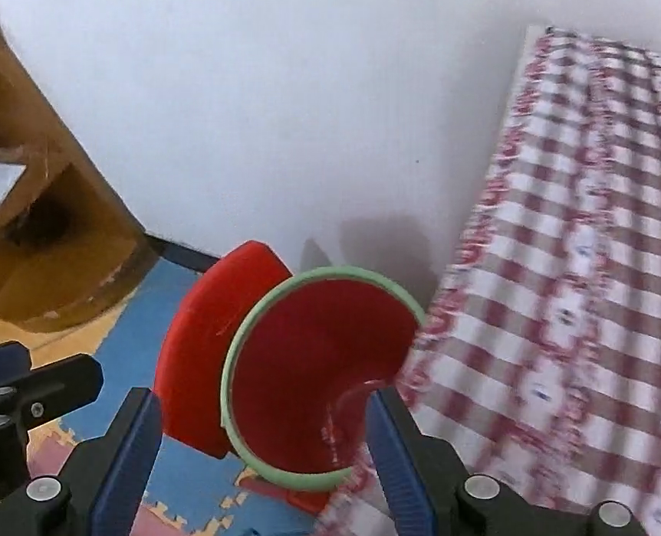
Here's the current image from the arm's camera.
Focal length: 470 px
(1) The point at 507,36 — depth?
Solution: Approx. 34.9 cm
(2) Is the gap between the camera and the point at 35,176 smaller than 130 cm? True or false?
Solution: True
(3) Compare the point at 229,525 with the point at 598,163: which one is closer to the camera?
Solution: The point at 598,163
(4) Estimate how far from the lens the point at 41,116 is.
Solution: Approx. 76.7 cm
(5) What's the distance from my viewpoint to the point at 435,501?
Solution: Approx. 7.5 cm
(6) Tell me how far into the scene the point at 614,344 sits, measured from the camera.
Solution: Approx. 18.2 cm
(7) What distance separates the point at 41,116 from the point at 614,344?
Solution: Approx. 96.4 cm
